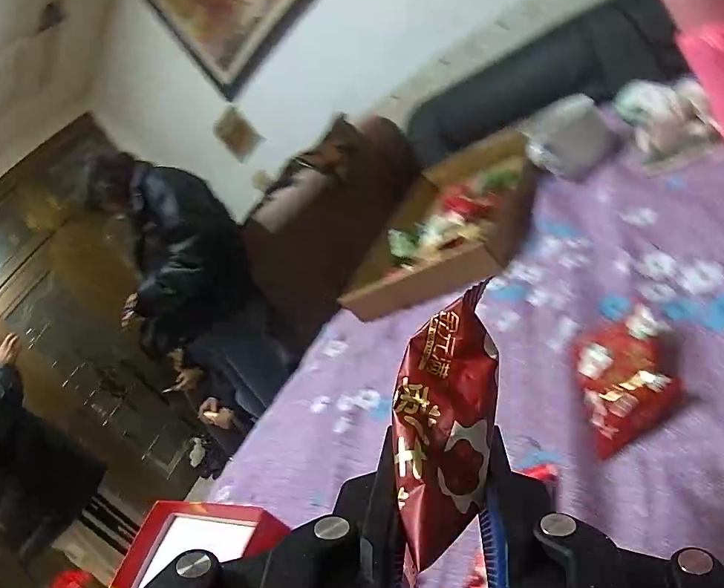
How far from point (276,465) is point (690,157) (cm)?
The distance is about 45.8 cm.
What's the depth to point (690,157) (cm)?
Approximately 30.0 cm.
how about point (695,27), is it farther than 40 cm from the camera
No.
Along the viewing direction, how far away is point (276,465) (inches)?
Its depth is about 15.6 in.
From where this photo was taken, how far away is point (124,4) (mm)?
About 2174 mm from the camera.
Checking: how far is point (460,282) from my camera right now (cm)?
Roughly 41.3 cm.
